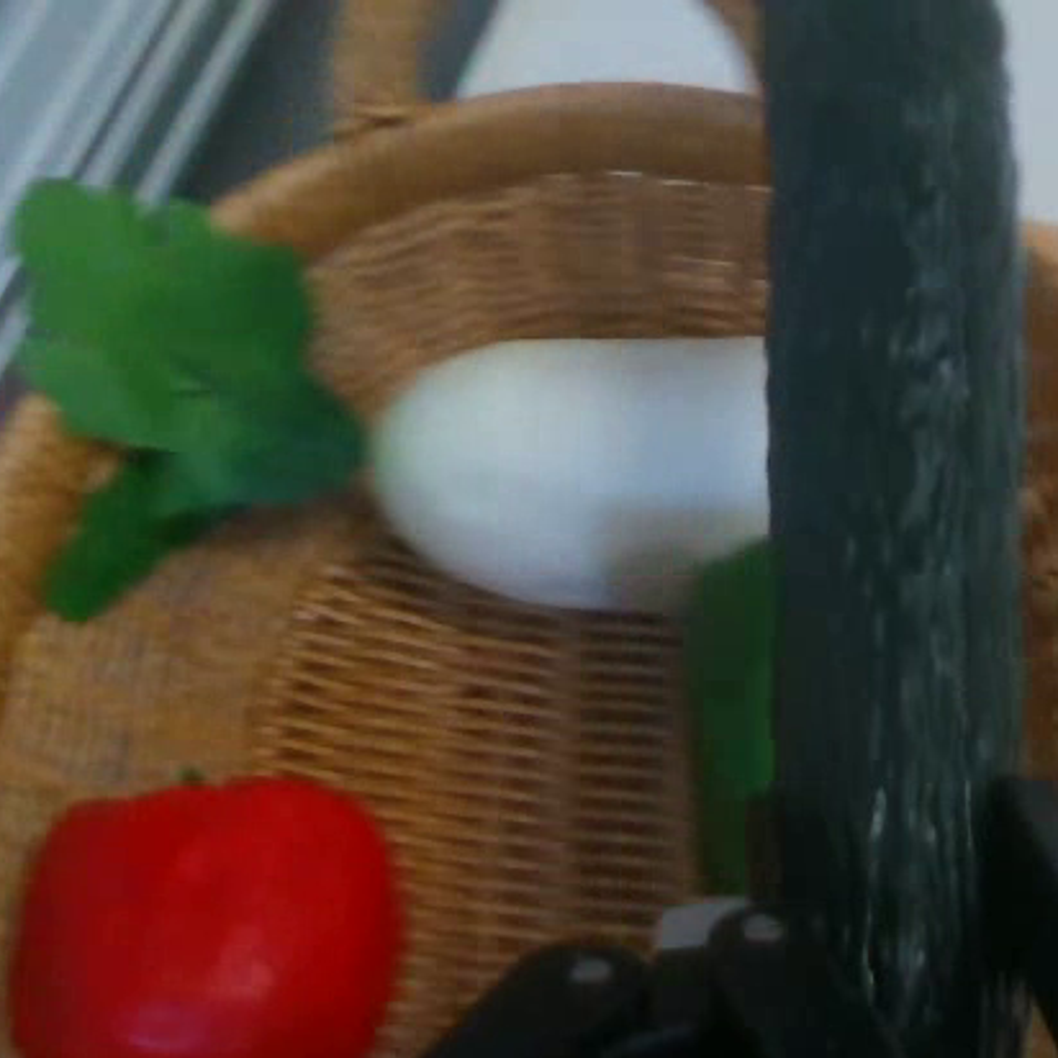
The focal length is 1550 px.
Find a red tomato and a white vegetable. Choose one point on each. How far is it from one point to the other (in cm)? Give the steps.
Red tomato: pixel (201, 941), depth ≈ 27.8 cm
White vegetable: pixel (555, 476), depth ≈ 31.5 cm
Gap in the image plane ≈ 10.6 cm
Depth gap = 31.5 − 27.8 = 3.7 cm
Straight-line distance = √(gap in the image plane² + depth gap²) = √(10.6² + 3.7²) = 11.2 cm
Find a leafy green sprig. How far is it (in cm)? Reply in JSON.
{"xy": [173, 383], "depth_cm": 33.5}
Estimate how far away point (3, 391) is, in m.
0.50
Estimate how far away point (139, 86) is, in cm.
53.0
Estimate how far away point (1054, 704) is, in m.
0.33
